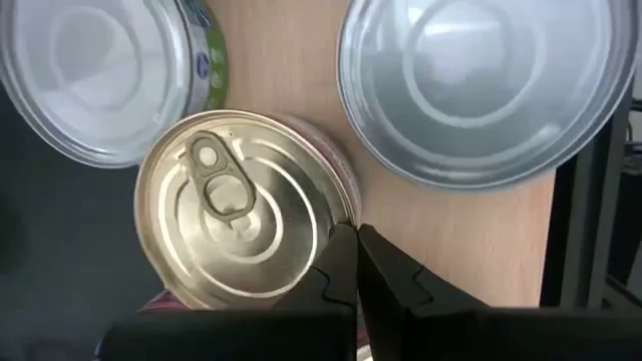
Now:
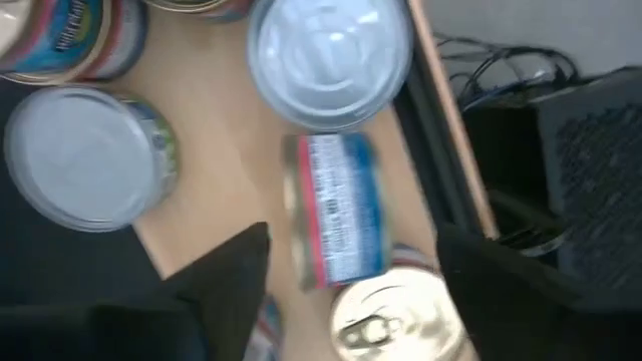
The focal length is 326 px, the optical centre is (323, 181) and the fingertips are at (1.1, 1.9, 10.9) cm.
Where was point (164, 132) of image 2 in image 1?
[214, 54]
